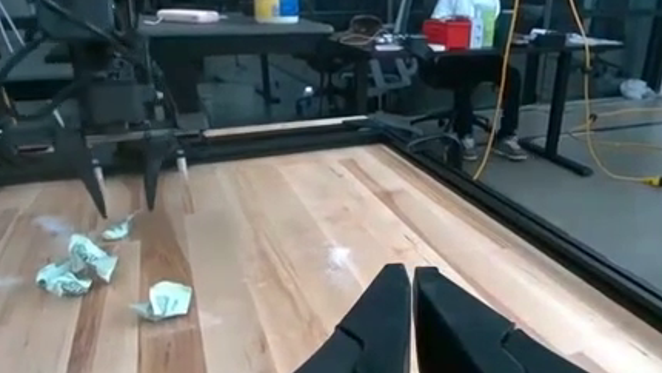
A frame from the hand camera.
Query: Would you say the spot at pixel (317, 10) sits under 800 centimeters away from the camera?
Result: Yes
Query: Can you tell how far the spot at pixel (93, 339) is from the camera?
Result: ~37 centimeters
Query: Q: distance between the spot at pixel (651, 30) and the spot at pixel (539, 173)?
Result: ~226 centimeters
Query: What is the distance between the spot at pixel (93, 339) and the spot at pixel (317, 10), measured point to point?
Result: ~315 centimeters
